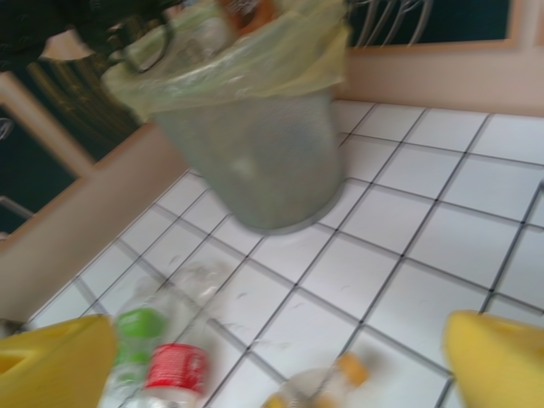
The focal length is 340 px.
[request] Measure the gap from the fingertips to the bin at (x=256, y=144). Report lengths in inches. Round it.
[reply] 12 inches
